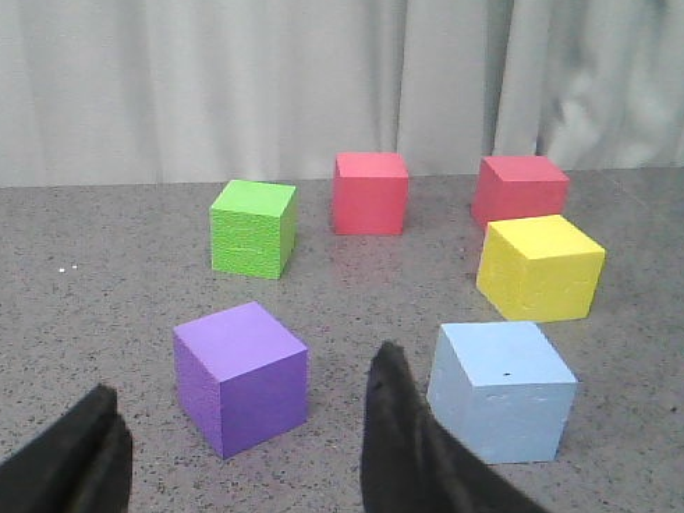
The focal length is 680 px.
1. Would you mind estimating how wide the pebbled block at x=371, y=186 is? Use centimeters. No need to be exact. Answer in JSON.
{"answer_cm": 7}
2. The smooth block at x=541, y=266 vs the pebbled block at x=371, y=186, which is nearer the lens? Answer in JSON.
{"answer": "smooth block"}
